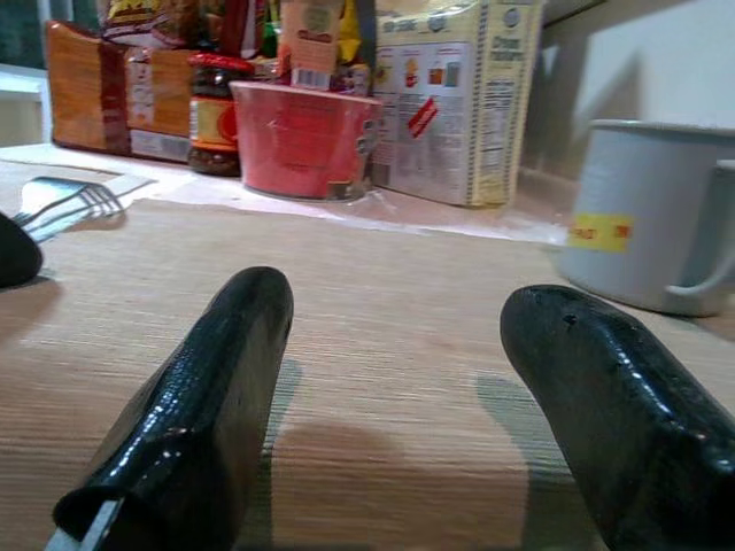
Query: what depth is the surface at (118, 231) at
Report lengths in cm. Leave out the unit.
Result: 23.4
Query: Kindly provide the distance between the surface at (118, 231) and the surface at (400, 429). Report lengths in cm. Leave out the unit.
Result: 19.2
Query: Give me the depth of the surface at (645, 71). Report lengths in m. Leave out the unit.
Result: 0.375
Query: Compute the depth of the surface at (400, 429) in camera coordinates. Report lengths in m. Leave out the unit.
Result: 0.109
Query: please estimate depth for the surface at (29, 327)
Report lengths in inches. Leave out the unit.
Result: 5.3
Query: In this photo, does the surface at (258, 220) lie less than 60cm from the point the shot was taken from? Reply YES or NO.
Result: YES
